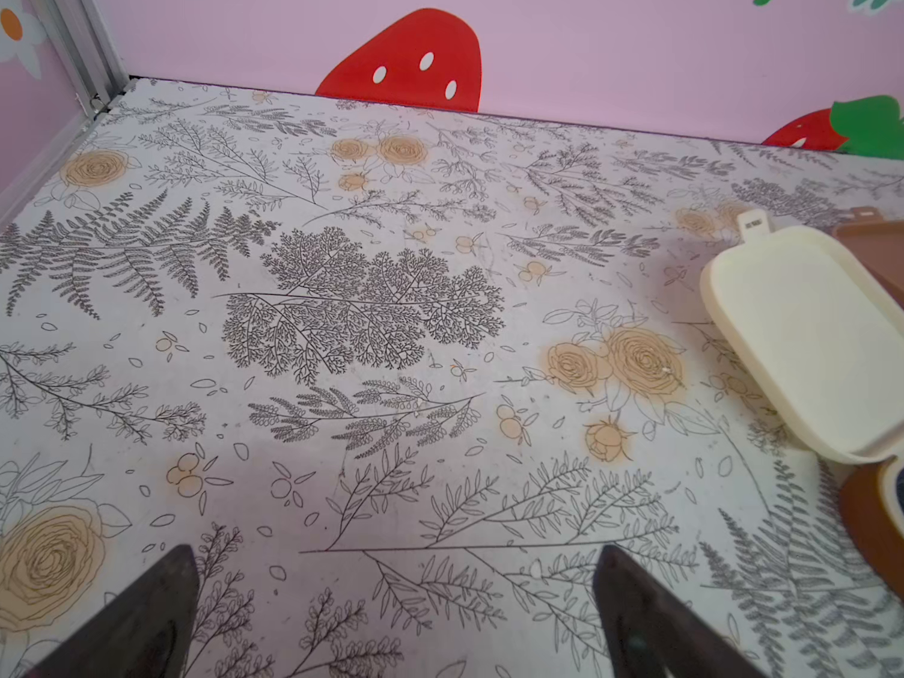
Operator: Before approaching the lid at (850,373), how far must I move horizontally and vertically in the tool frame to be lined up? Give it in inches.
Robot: 8.8 inches right, 0.8 inches down
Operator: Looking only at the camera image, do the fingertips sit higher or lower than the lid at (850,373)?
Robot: lower
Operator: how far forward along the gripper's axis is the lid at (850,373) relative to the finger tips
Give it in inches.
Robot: about 4.2 inches
